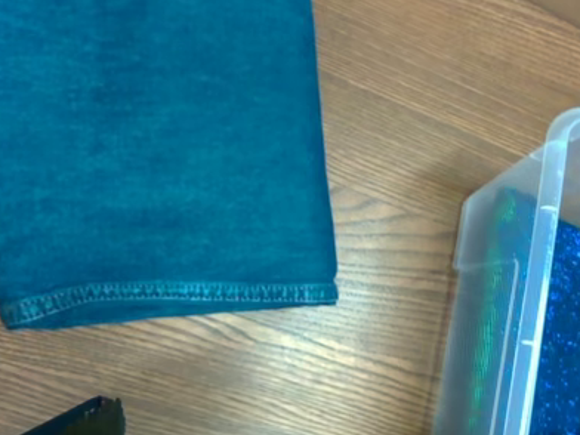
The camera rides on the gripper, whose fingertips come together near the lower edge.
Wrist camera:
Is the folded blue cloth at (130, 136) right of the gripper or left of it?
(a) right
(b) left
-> b
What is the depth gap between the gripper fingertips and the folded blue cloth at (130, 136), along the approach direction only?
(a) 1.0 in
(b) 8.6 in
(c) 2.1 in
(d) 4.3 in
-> b
